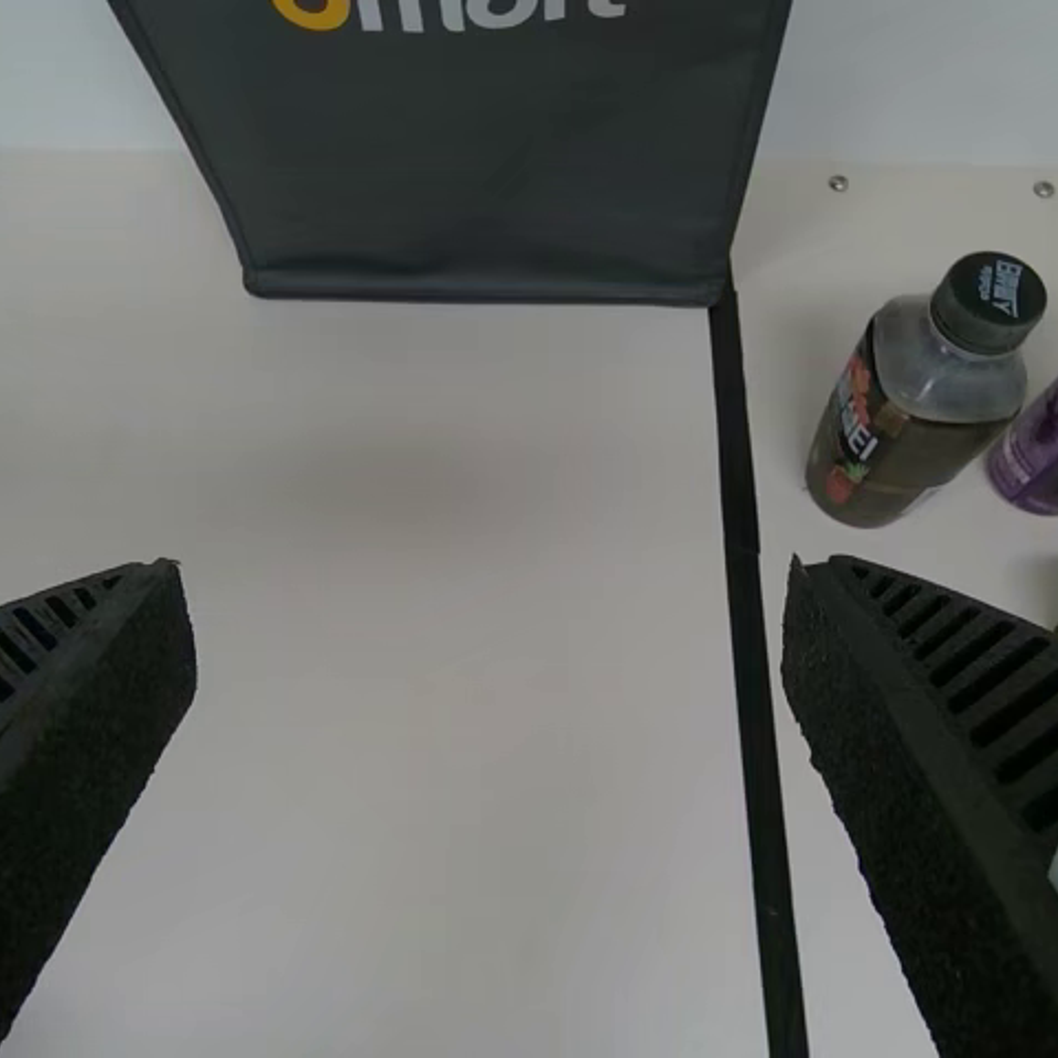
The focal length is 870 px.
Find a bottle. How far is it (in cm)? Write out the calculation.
Position in the image: (929, 391)
Opposite edges: (867, 328), (986, 447)
Span in the image = sqrt((986 - 867)^2 + (447 - 328)^2) = 168 px
True span ≈ 7.6 cm
Distance = focal length * true span / span in the image = 870 * 7.6 / 168 = 39.4 cm
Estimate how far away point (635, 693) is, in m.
0.441
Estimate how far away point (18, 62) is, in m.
0.537
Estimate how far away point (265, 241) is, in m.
0.513
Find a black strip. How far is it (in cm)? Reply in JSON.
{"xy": [732, 417], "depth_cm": 51.2}
